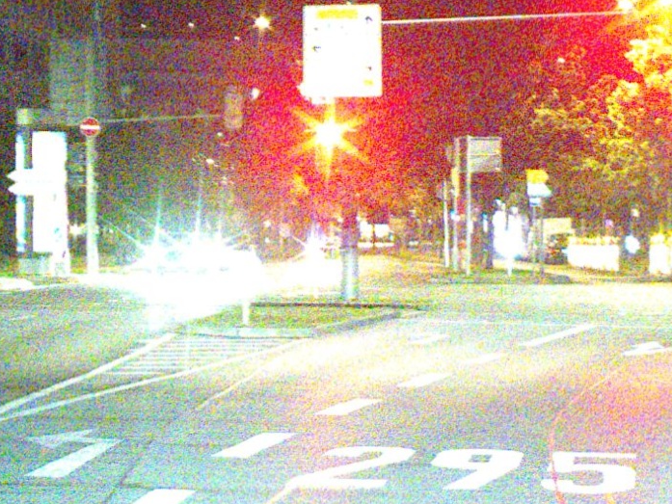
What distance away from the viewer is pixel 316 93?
6359 centimetres

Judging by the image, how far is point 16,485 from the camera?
19503 mm

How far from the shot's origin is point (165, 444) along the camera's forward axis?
77.4 feet

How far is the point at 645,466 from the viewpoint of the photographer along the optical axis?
2272 cm

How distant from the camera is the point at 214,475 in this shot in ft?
68.4

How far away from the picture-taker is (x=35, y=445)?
23070 mm

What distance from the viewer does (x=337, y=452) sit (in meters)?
23.6

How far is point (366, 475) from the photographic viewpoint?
69.6 ft

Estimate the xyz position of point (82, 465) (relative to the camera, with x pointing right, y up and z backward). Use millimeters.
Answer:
(-1635, -1372, -21277)

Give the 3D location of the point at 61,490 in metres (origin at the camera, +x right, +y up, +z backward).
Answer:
(-1.62, -1.40, -19.45)

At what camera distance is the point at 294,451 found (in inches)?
929
